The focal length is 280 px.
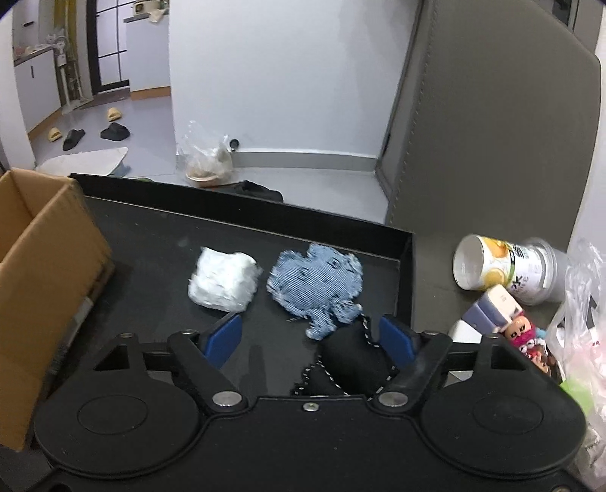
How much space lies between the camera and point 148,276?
20.2 centimetres

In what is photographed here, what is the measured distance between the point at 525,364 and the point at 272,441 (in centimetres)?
7.6

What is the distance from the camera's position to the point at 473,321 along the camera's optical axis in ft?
0.771

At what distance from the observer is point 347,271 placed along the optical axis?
7.78 inches

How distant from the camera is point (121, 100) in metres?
1.757

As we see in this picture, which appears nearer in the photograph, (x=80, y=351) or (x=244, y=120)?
(x=80, y=351)

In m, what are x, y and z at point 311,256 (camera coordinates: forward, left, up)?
(0.207, -0.001, -0.004)

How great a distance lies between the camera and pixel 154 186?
0.771 feet

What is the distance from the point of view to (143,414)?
4.5 cm

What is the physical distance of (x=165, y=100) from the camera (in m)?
1.723

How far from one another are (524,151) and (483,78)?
4.34 inches

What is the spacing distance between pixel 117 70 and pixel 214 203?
9.713ft

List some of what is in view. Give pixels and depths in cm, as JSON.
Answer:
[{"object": "black tray", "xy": [265, 235], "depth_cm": 23.4}]

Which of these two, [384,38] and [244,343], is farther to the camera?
[384,38]

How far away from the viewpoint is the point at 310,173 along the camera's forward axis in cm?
118.6

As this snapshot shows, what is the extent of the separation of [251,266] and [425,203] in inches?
7.46

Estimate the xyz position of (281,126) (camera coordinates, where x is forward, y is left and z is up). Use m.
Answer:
(1.063, 0.116, 0.500)

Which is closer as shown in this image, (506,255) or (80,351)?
(80,351)
